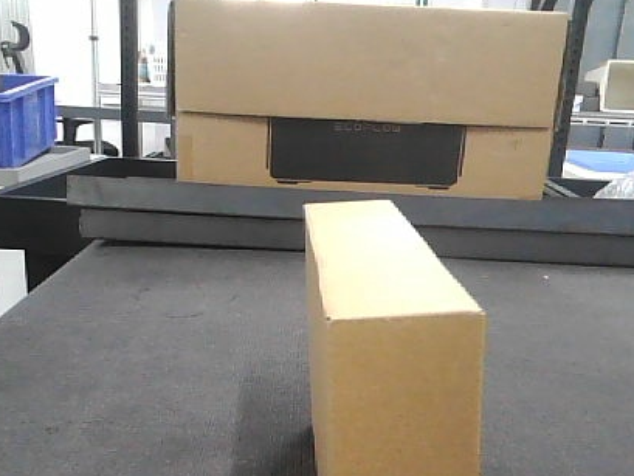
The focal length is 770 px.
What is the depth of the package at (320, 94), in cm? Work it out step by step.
Physical size: about 46.8 cm
Endpoints: (174, 88), (555, 106)
Size in the image = sqrt((555 - 174)^2 + (106 - 88)^2) = 381 px
Distance from the camera = focal length * physical size / size in the image = 770 * 46.8 / 381 = 94.6 cm
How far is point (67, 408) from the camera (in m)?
0.53
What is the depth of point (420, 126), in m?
0.96
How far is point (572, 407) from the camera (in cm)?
57.1
